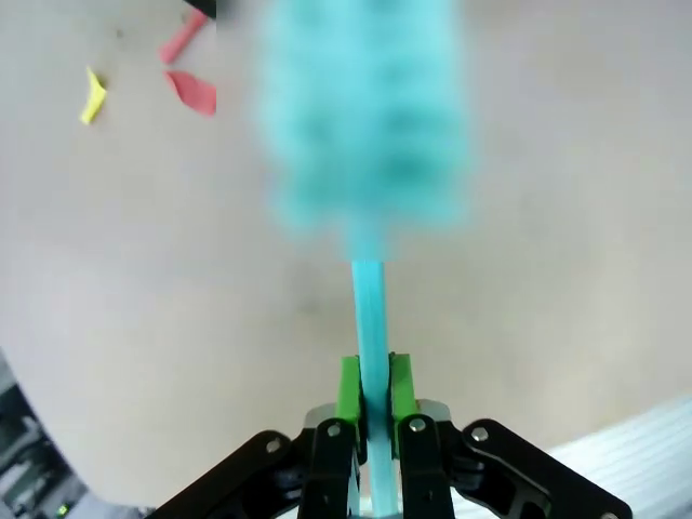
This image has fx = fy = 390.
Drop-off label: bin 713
Prompt: What margin of depth does the surface at 558,348 have over the handle near 370,314? In cm, please.
Response: Approximately 12.3 centimeters

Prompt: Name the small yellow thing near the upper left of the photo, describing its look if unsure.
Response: A small curved yellow scrap

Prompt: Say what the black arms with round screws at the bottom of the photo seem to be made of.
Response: They seem to be made of black plastic or painted metal, with metal screws.

Prompt: Based on this photo, what's the distance between the surface at 482,217 and the handle near 370,314? In cm, please.
Response: Approximately 13.7 centimeters

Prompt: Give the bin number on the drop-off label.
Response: Bin 713

Prompt: Give the depth of the surface at 480,17 relative to the camera. In cm, please.
Response: Approximately 20.0 centimeters

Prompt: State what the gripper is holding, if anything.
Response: The gripper is holding the thin stem of a light blue object that looks like a brush.

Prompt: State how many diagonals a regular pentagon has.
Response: A regular pentagon has five diagonals.

